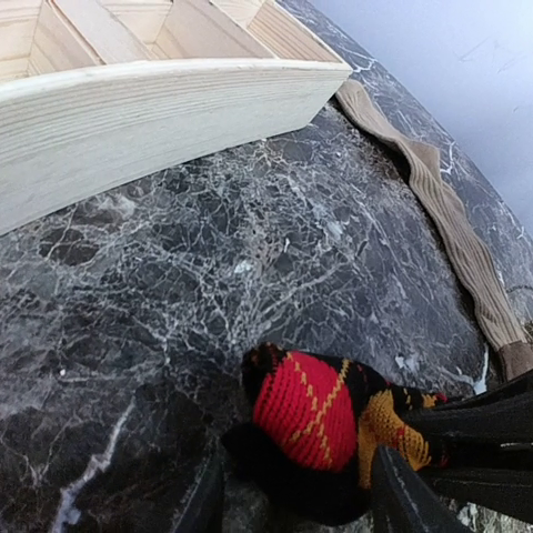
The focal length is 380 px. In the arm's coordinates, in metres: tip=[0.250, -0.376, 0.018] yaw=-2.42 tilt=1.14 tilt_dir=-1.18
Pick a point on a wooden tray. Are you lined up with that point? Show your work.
Wooden tray: at (73, 99)
Where the gripper would land if lowered straight down: (293, 469)
Gap right in the picture ≈ -0.082 m
Gap up in the picture ≈ 0.072 m
Picture right, in the arm's axes = (cos(yaw), sin(yaw)) = (cos(-2.42), sin(-2.42)) = (-0.751, -0.661)
Picture up, in the arm's axes = (-sin(yaw), cos(yaw)) = (0.661, -0.751)
Move = gap right · picture right + gap up · picture up = -0.082 · (-0.751, -0.661) + 0.072 · (0.661, -0.751) = (0.109, 0.000) m
New position = tip + move = (0.250, -0.376) + (0.109, 0.000) = (0.359, -0.376) m
Length of the move = √(0.109² + 0.000²) = 0.109 m
Lined up (within 0.02 m)? 0.109 ≥ 0.02, so no
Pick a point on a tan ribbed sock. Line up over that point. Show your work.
Tan ribbed sock: at (469, 254)
Where the gripper would land if lowered straight down: (293, 469)
Gap right in the picture ≈ 0.192 m
Gap up in the picture ≈ 0.163 m
Picture right, in the arm's axes = (cos(yaw), sin(yaw)) = (cos(-2.42), sin(-2.42)) = (-0.751, -0.661)
Picture up, in the arm's axes = (-sin(yaw), cos(yaw)) = (0.661, -0.751)
Move = gap right · picture right + gap up · picture up = 0.192 · (-0.751, -0.661) + 0.163 · (0.661, -0.751) = (-0.036, -0.249) m
New position = tip + move = (0.250, -0.376) + (-0.036, -0.249) = (0.214, -0.625) m
Length of the move = √((-0.036)² + (-0.249)²) = 0.252 m
Lined up before moving (within 0.02 m)? 0.252 ≥ 0.02, so no
